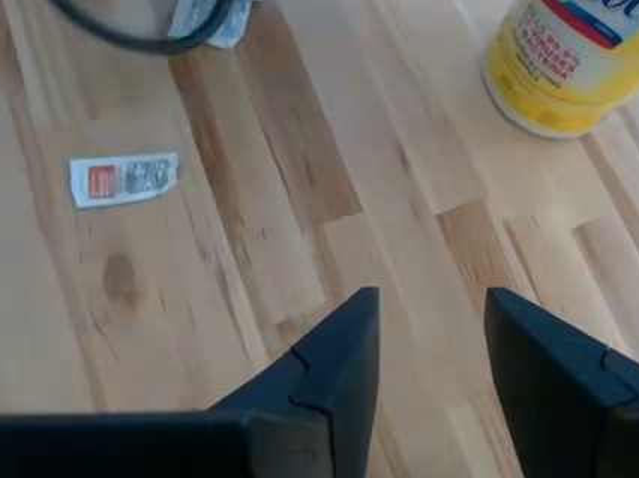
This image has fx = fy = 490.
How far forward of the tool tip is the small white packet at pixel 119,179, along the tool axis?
Close to 19.5cm.
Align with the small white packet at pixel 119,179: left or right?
Left, I think.
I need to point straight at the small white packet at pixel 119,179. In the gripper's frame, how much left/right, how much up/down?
It's 18.2cm left and 2.5cm down.
